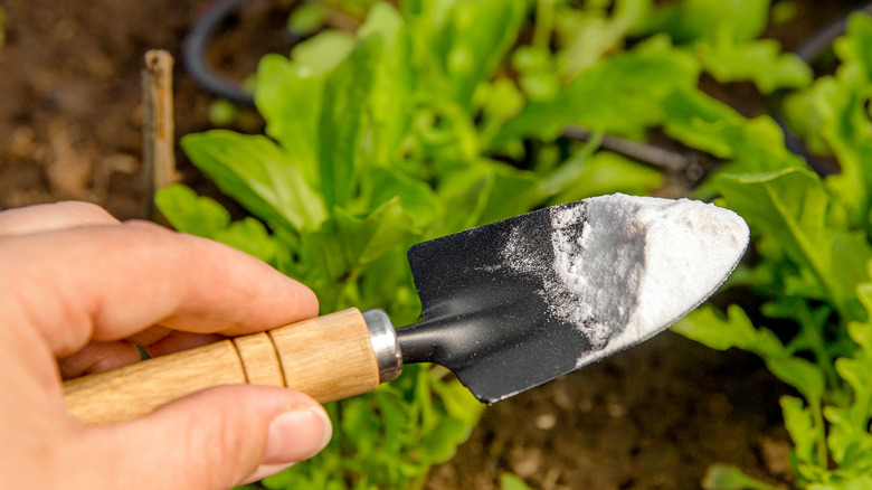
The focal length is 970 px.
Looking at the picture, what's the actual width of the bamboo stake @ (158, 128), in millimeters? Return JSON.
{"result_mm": 12}

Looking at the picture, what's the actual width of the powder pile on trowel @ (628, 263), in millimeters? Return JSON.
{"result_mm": 43}

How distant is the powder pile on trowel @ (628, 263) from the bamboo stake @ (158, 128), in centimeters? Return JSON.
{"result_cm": 18.6}

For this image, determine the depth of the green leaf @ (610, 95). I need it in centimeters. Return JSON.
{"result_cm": 43.9}

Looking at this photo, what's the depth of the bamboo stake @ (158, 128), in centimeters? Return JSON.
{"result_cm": 36.4}

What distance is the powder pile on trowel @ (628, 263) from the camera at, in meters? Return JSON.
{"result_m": 0.286}

